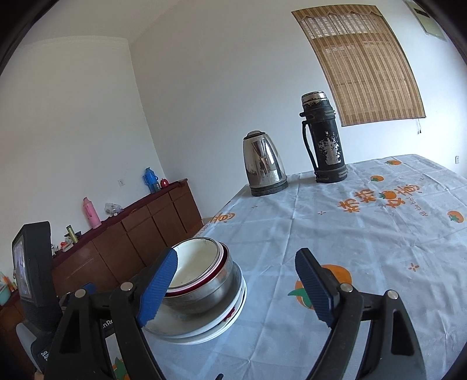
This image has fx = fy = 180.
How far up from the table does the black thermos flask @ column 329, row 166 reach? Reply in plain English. It's 12.1 inches tall.
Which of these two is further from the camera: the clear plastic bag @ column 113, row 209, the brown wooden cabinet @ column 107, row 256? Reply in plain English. My answer is the clear plastic bag.
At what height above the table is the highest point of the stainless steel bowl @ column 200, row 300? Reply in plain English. It reaches 3.3 inches.
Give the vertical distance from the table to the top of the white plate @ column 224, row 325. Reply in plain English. Its top is 1.7 inches up.
